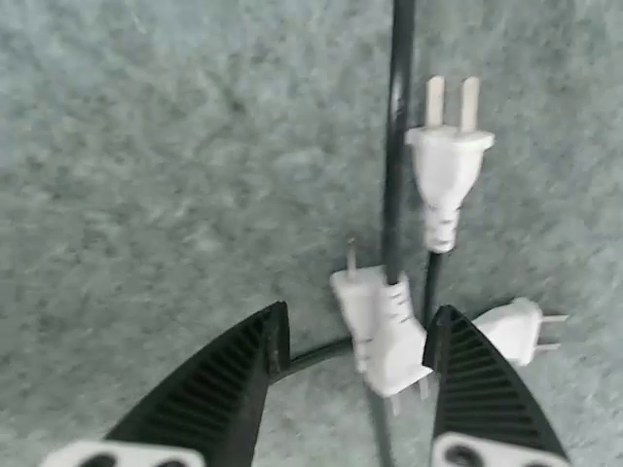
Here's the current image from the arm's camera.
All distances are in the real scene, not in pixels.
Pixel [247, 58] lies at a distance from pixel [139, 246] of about 6.8 centimeters.
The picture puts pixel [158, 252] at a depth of 14.3 centimeters.
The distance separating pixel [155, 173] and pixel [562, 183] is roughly 14.2 centimeters.
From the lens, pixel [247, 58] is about 12.5 centimeters away.
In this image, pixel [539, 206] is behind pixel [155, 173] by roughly 3.2 centimeters.
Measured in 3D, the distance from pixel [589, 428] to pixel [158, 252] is 22.9 centimeters.
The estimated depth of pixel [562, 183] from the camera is 16.3 centimeters.
